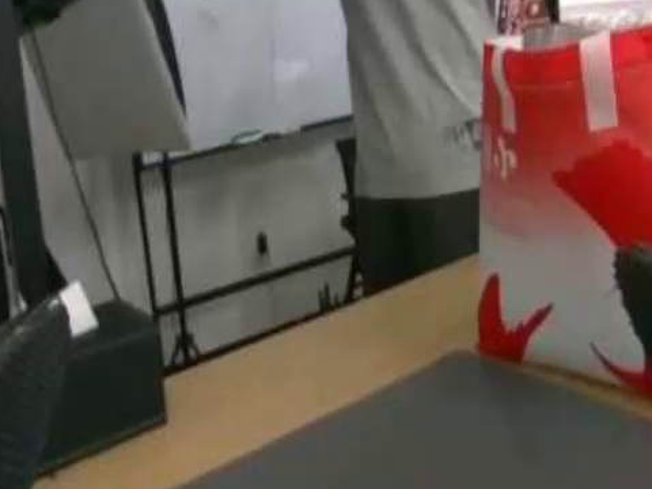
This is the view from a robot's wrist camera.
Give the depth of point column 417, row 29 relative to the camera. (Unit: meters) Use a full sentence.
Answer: The camera sees point column 417, row 29 at a depth of 1.283 m.
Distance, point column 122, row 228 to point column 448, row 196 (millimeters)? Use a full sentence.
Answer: The 3D distance between point column 122, row 228 and point column 448, row 196 comes to 2007 mm.
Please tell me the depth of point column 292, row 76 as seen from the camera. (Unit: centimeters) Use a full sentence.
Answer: The distance between the lens and point column 292, row 76 is 301.3 cm.
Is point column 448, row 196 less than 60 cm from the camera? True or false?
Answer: False.
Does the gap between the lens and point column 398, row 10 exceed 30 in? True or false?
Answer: True.
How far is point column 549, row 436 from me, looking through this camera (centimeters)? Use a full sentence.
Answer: Point column 549, row 436 lies at roughly 65.4 cm from the camera.
